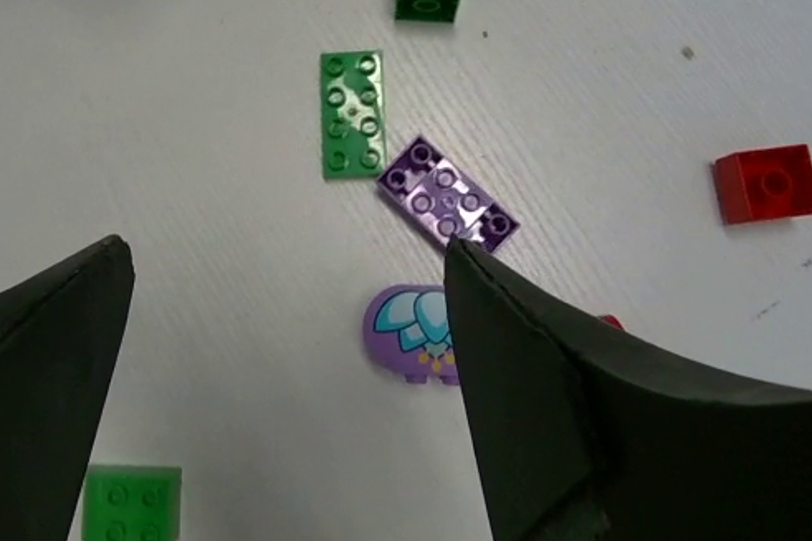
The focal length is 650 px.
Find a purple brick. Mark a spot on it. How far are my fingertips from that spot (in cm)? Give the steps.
Where the fingertips would meet: pixel (287, 252), depth ≈ 14.9 cm
Purple brick: pixel (425, 186), depth ≈ 30.5 cm
Forward = object depth - fingertip depth = 30.5 - 14.9 = 15.6 cm
Right of the fingertips ≈ 5.8 cm
Down from the fingertips ≈ -1.4 cm
Straight-line distance = sqrt(forward^2 + right^2 + down^2) = sqrt(15.6^2 + 5.8^2 + (-1.4)^2) = 16.7 cm
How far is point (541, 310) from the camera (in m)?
0.100
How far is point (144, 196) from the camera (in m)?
0.337
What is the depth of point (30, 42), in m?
0.358
